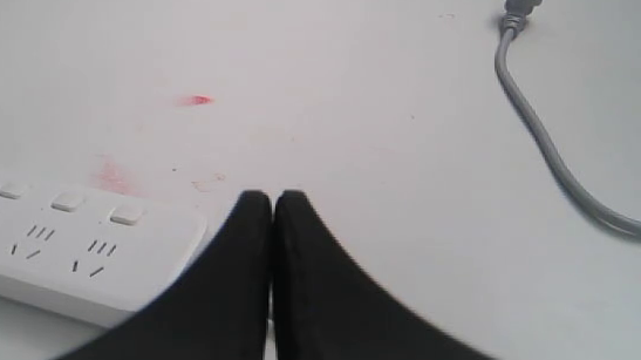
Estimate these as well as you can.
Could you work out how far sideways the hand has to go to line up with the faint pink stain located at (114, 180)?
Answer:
Around 4.1 inches left.
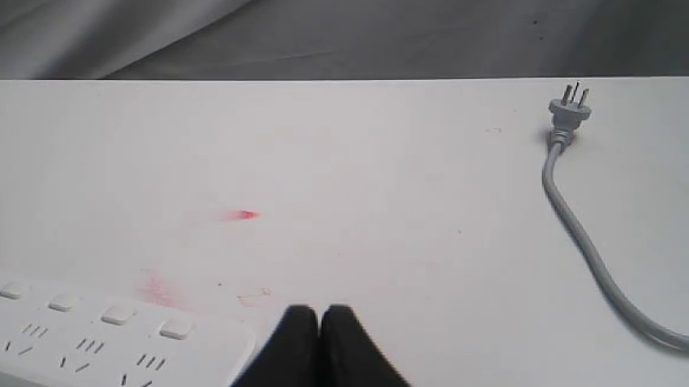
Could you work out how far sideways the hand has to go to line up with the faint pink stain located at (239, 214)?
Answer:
Around 2.2 inches left.
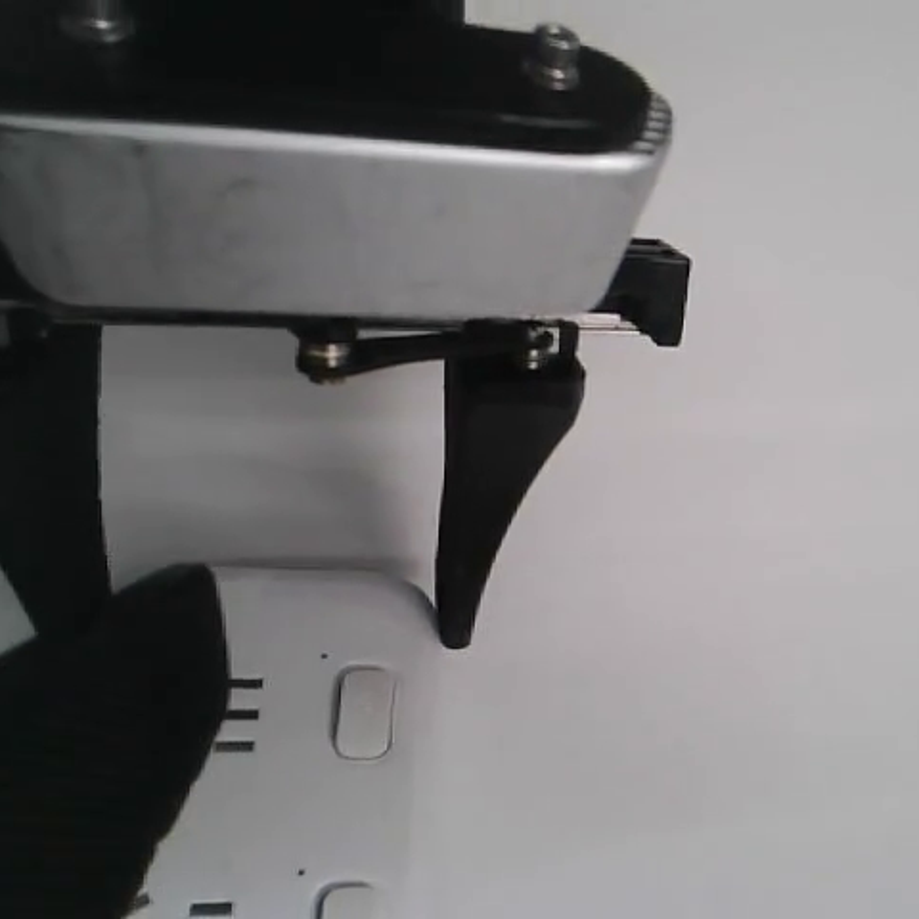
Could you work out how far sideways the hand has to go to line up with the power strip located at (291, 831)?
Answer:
Around 2.4 inches left.
